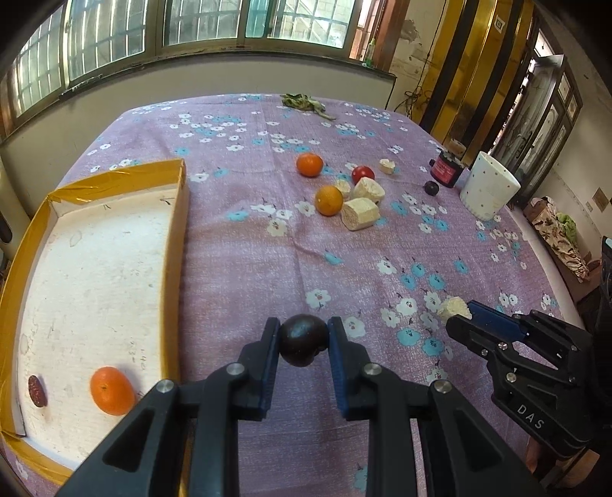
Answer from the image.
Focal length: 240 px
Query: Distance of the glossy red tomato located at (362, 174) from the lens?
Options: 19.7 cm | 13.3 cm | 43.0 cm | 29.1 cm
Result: 29.1 cm
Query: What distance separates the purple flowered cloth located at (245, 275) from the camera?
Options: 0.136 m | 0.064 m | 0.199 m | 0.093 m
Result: 0.199 m
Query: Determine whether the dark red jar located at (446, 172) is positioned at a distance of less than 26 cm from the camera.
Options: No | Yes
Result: No
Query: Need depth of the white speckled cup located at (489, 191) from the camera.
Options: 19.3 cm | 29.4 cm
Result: 29.4 cm
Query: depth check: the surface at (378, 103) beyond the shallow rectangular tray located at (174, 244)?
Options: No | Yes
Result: Yes
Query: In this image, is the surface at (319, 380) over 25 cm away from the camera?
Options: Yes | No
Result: No
